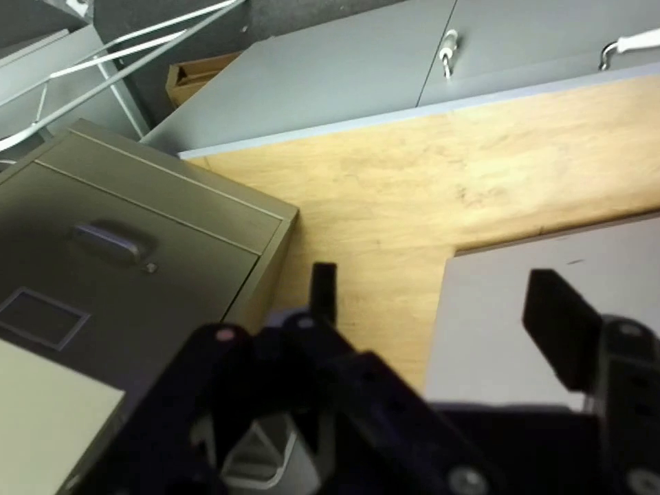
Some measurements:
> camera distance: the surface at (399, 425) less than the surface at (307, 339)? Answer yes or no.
Yes
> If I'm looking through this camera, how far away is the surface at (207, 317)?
47.1 cm
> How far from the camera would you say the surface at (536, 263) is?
53.2 cm
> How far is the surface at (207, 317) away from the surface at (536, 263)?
34.2 cm
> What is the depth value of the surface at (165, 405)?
9.2 cm
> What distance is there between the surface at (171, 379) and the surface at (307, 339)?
3.1 cm
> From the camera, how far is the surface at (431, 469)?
7.0 cm
